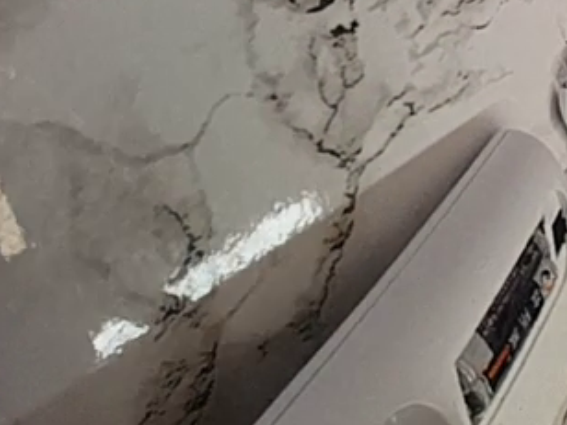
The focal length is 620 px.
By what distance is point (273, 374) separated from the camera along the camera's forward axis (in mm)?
116

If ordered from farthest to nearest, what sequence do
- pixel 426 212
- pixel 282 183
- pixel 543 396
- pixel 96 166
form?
pixel 543 396, pixel 426 212, pixel 282 183, pixel 96 166

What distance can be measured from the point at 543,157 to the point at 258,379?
0.081 meters

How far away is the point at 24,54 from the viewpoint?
3.13 inches

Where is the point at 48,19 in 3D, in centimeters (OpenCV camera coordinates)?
(-3.3, -2.7, 8.0)

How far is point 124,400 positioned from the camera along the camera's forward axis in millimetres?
98

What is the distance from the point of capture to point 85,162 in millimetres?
88

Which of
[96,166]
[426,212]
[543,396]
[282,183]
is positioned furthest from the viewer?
[543,396]

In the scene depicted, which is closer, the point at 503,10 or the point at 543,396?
the point at 503,10

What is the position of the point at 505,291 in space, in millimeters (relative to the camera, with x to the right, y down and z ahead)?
(43, 16, 117)

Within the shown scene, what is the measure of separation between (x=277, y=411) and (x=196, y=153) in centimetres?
4.3

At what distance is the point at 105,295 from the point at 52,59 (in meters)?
0.036

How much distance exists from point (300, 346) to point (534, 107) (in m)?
0.092

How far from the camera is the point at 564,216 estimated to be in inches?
5.27

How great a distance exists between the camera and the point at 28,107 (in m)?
0.081

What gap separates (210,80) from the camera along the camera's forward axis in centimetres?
9.8

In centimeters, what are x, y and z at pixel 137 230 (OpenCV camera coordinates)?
(-2.3, 0.3, 9.5)

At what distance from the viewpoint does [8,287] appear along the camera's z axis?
0.084 metres

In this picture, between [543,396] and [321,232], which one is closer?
[321,232]

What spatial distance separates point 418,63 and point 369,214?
34mm

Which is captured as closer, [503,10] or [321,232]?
[321,232]

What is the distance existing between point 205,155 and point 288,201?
0.063ft

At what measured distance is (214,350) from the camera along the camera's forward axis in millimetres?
107
